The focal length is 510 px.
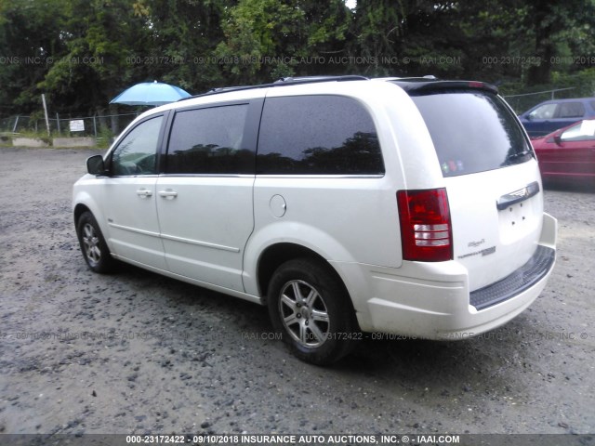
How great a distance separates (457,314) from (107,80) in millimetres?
28021

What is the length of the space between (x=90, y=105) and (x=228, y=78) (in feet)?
37.4

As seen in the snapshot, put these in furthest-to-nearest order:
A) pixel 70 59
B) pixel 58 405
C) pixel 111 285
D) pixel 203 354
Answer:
1. pixel 70 59
2. pixel 111 285
3. pixel 203 354
4. pixel 58 405

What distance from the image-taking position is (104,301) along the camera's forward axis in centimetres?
482

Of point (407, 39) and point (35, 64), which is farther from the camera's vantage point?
point (35, 64)

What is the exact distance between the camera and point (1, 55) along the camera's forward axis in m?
30.2

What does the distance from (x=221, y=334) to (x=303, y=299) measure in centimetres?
95

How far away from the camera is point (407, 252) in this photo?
283 centimetres

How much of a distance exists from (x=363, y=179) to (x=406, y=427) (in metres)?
1.42

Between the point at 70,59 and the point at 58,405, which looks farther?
the point at 70,59

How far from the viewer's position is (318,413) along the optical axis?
2951 mm

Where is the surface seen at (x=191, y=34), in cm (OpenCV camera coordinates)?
(-484, -856, 2298)

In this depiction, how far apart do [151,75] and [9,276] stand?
21.9 m

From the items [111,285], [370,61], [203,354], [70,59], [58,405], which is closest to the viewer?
[58,405]

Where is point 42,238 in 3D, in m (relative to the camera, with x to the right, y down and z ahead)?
(-3.72, 0.22, 7.36)

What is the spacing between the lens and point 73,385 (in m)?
3.33

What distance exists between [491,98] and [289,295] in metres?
2.03

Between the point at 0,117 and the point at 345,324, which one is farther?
the point at 0,117

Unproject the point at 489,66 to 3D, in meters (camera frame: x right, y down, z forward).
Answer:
(9.81, -8.01, 25.84)

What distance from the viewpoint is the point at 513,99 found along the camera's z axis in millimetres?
20953

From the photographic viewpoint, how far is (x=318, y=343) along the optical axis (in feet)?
11.2

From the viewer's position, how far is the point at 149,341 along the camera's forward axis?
3934 millimetres

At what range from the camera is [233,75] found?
2277cm
